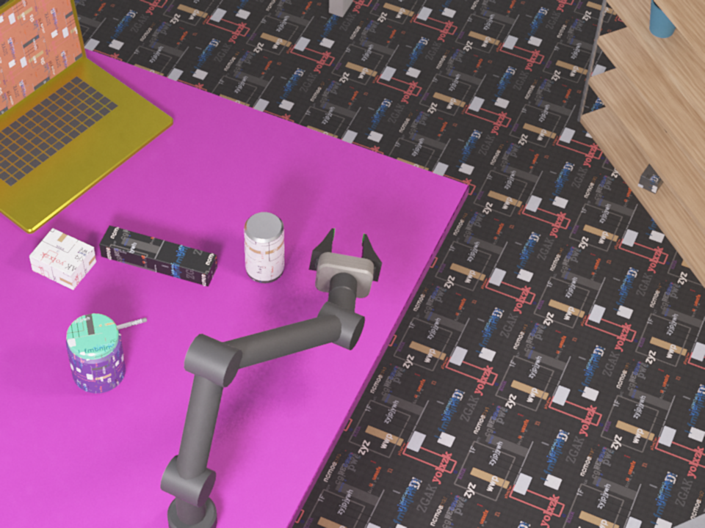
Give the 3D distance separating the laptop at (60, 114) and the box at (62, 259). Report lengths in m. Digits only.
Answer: 0.36
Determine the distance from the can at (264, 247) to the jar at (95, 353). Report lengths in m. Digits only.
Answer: 0.34
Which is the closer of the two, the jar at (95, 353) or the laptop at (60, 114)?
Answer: jar
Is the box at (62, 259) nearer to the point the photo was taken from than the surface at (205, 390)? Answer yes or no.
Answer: No.
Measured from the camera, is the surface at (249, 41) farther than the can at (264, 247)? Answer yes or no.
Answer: Yes.
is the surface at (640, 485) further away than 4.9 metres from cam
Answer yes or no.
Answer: No.
